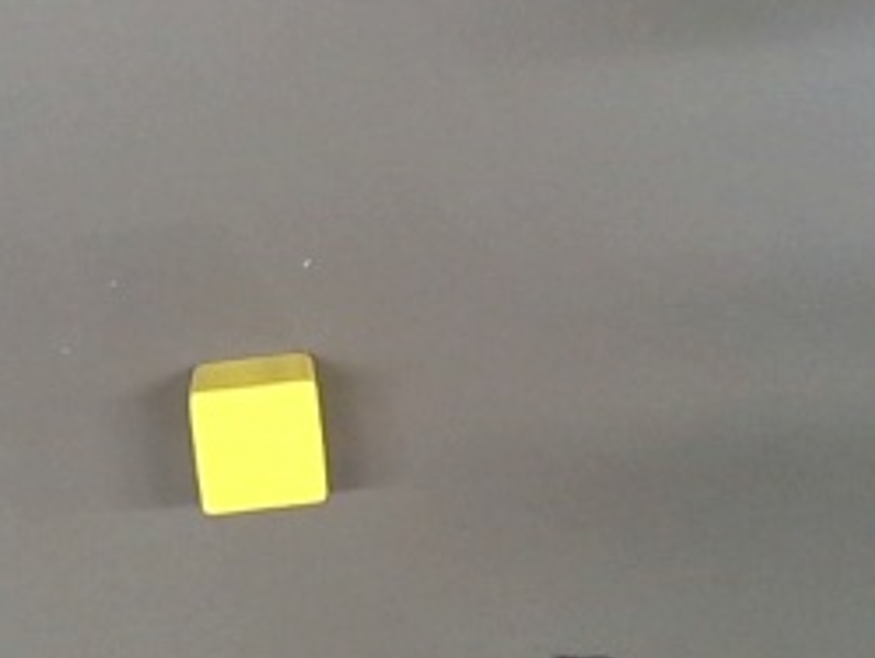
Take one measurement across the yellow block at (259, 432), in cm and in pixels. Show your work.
Physical size ≈ 5.0 cm
Endpoints: (192, 440), (321, 426)
Size in the image = sqrt((321 - 192)^2 + (440 - 426)^2) = 130 px
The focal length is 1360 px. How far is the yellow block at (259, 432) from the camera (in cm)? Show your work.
Depth = focal length * physical size / size in the image = 1360 * 5.0 / 130 = 52.3 cm
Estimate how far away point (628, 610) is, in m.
0.581
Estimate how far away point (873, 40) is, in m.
0.552
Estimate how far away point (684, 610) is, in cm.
58.1
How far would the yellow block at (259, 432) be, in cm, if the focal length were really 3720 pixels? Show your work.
Depth = focal length * physical size / size in the image = 3720 * 5.0 / 130 = 143.1 cm
